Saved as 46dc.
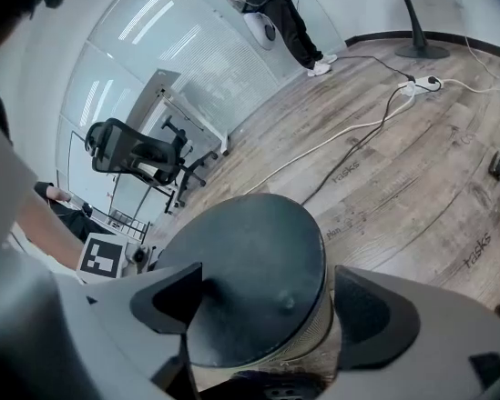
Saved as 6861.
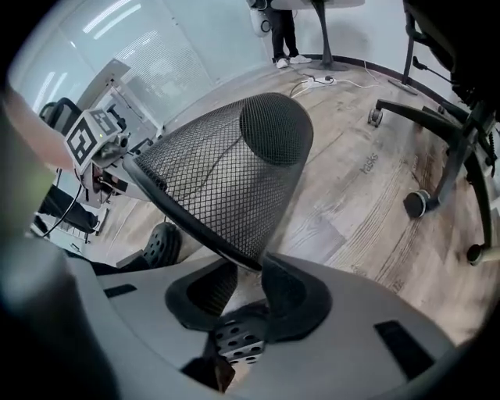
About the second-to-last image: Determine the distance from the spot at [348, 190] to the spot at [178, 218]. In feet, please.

It's about 4.6ft.

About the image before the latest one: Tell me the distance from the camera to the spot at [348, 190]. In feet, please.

Roughly 1.1ft.

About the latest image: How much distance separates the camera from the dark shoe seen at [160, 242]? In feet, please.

Around 0.9ft.

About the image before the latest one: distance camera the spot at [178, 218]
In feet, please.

Roughly 4.3ft from the viewpoint.

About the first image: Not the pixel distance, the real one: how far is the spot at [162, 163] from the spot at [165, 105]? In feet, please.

My estimate is 2.7ft.

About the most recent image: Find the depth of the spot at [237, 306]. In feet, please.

Maybe 0.7ft.

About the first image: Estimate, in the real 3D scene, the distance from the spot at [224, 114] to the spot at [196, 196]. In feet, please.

approx 3.3ft

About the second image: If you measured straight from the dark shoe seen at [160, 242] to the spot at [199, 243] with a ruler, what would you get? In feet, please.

I'd say 0.4ft.

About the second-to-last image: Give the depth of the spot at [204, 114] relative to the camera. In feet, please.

Around 4.7ft.

